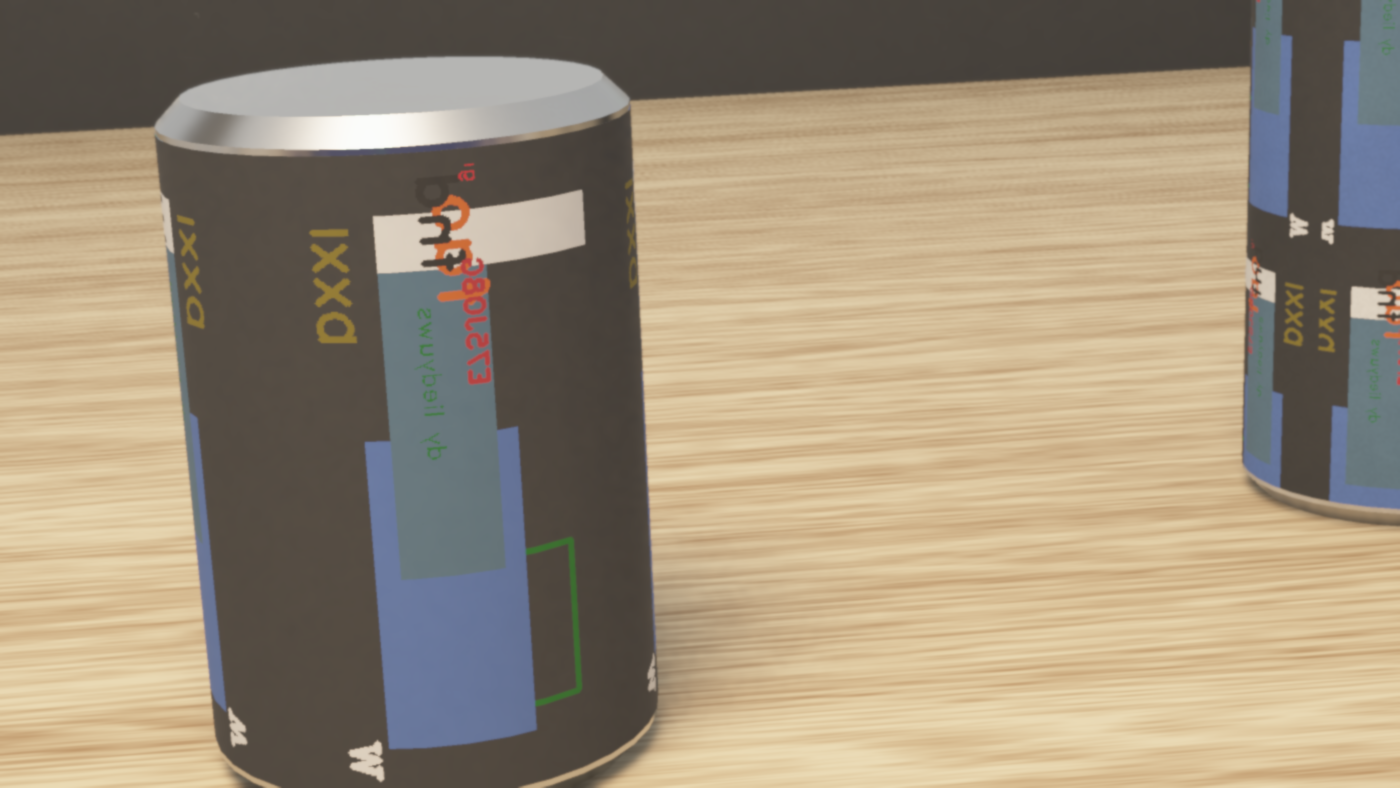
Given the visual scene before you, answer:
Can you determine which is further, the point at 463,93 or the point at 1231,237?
the point at 1231,237

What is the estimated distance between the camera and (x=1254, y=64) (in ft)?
1.595

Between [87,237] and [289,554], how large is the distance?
1.691 ft

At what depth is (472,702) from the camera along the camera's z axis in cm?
35.9

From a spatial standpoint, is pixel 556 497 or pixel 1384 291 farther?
pixel 1384 291

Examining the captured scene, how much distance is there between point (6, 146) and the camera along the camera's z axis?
1.055 metres

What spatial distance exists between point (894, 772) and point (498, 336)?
0.317ft

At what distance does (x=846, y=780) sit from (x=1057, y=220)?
0.453m

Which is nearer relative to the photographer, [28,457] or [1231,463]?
[1231,463]

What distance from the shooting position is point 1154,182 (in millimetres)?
862

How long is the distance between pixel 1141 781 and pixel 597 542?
93 mm

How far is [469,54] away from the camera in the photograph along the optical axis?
1101mm

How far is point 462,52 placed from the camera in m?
1.100

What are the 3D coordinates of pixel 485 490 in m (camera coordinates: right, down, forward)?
(-0.032, 0.014, 0.352)

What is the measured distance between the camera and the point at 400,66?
0.392 metres

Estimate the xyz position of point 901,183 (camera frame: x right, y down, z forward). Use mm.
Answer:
(75, -78, 880)

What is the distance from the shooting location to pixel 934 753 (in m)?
0.384
